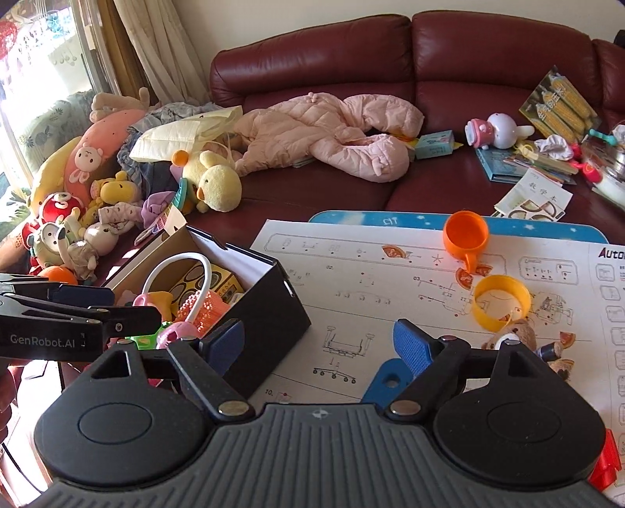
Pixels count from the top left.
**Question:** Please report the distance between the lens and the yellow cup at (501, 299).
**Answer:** 33 cm

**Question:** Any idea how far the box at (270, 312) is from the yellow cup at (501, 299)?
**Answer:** 29 cm

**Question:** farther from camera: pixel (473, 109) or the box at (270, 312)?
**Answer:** pixel (473, 109)

